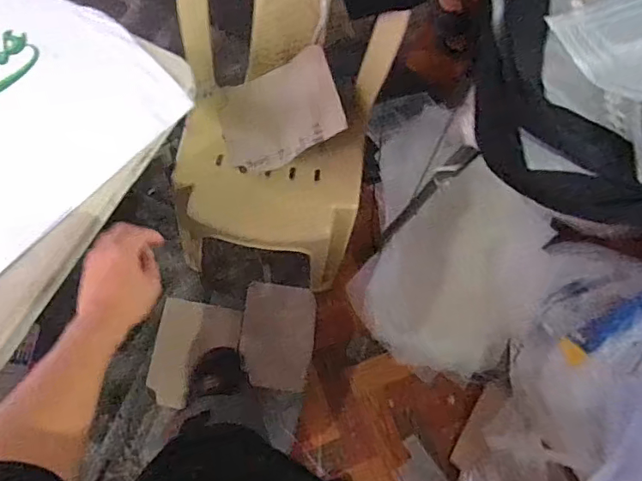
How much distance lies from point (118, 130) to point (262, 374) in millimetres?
845

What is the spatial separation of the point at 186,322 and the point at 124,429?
0.309 m

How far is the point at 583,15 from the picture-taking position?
83.0 centimetres

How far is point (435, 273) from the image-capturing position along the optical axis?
149.2 centimetres

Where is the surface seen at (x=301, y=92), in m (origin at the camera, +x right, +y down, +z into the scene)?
(-0.045, -0.316, 1.050)

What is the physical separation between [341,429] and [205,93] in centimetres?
90.9

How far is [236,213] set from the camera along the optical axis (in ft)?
3.459

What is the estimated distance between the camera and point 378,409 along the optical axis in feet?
4.571

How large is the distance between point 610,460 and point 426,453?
0.568 metres

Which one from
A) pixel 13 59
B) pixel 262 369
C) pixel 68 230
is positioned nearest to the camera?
pixel 68 230

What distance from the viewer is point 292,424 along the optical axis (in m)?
1.341

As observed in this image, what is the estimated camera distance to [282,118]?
1058 millimetres

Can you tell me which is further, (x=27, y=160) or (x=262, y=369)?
(x=262, y=369)

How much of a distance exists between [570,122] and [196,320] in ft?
3.351

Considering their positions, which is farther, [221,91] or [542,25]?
[221,91]

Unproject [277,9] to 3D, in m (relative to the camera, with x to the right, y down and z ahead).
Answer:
(-0.091, -0.470, 0.983)

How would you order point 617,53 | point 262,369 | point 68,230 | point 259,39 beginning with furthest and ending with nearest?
point 262,369
point 259,39
point 617,53
point 68,230

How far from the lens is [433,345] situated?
1454 millimetres

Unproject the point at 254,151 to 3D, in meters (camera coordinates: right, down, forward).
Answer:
(-0.147, -0.192, 1.056)

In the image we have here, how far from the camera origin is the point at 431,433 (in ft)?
4.561

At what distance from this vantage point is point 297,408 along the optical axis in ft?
4.442

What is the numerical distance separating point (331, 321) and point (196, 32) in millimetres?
838

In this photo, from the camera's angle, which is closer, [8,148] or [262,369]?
[8,148]
